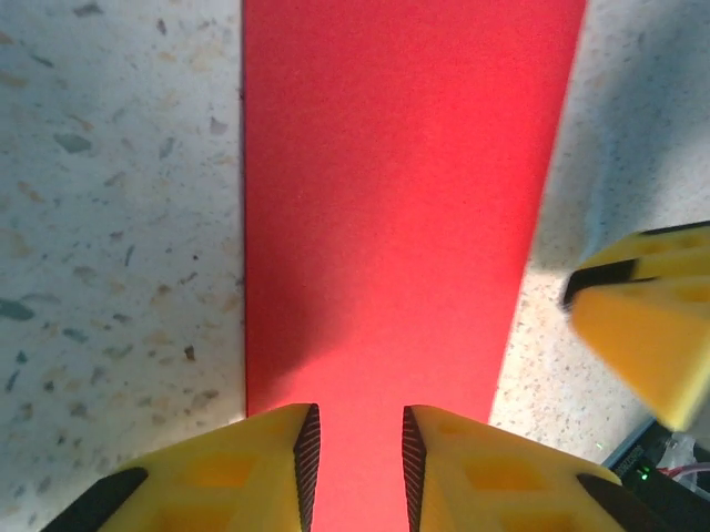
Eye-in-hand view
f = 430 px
**Estimate depth: the red paper at pixel (x=399, y=166). In millimeters, please. Roughly is fine. Number only.**
101

**Find the depth of the surface at (x=379, y=70). In millimeters, please. Roughly is fine. Number only.**
88

**Estimate the true distance between the red paper at pixel (x=399, y=166) and the surface at (x=284, y=500). In millimeters, please. Roughly is fine. Number only.**
72

